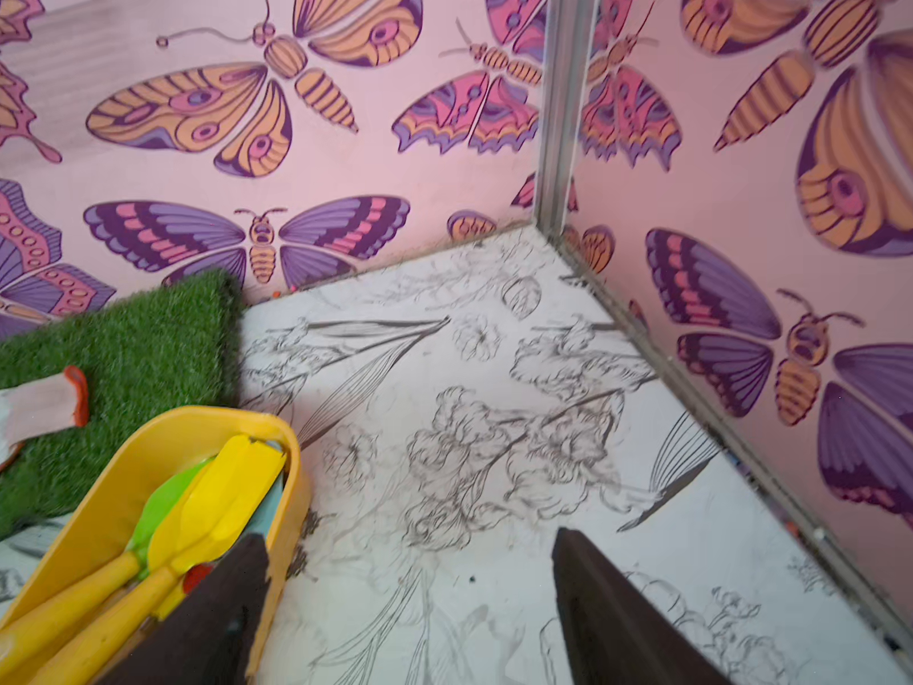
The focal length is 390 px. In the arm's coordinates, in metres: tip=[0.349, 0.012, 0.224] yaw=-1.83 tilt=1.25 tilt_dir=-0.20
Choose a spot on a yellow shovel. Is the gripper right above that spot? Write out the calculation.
Yellow shovel: pixel (166, 569)
Going straight down, the gripper lands at: (466, 673)
Error right in the image ≈ -0.199 m
Error up in the image ≈ 0.049 m
Image right, in the arm's axes = (cos(yaw), sin(yaw)) = (cos(-1.83), sin(-1.83)) = (-0.256, -0.967)
Image up, in the arm's axes = (-sin(yaw), cos(yaw)) = (0.967, -0.256)
Move = error right × image right + error up × image up = -0.199 × (-0.256, -0.967) + 0.049 × (0.967, -0.256) = (0.098, 0.180) m
New position = tip + move = (0.349, 0.012) + (0.098, 0.180) = (0.447, 0.192) m
Distance to move = √(0.098² + 0.180²) = 0.205 m
Lined up (within 0.02 m)? 0.205 ≥ 0.02, so no
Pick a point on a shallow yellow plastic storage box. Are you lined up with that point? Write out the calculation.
Shallow yellow plastic storage box: pixel (186, 436)
Going straight down, the gripper lands at: (466, 673)
Error right in the image ≈ -0.232 m
Error up in the image ≈ 0.149 m
Image right, in the arm's axes = (cos(yaw), sin(yaw)) = (cos(-1.83), sin(-1.83)) = (-0.256, -0.967)
Image up, in the arm's axes = (-sin(yaw), cos(yaw)) = (0.967, -0.256)
Move = error right × image right + error up × image up = -0.232 × (-0.256, -0.967) + 0.149 × (0.967, -0.256) = (0.203, 0.186) m
New position = tip + move = (0.349, 0.012) + (0.203, 0.186) = (0.552, 0.198) m
Distance to move = √(0.203² + 0.186²) = 0.275 m
Lined up (within 0.02 m)? 0.275 ≥ 0.02, so no
